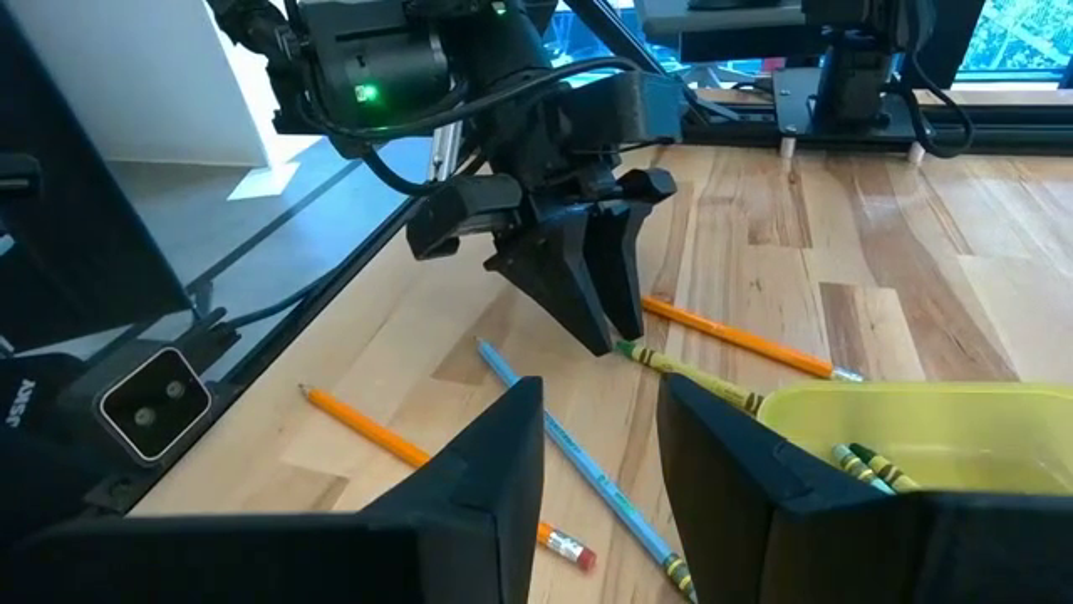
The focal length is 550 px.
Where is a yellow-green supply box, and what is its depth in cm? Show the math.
Location: (978, 437)
Edges: (914, 478), (918, 382)
Span in pixels = sqrt((918 - 914)**2 + (478 - 382)**2) = 96 px
Actual span ~ 4.1 cm
Distance = focal length * actual span / span in pixels = 550 * 4.1 / 96 = 23.5 cm
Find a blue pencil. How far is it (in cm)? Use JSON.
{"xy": [649, 542], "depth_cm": 21.8}
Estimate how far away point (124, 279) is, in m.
1.587
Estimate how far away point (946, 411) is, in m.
0.230
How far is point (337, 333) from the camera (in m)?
0.342
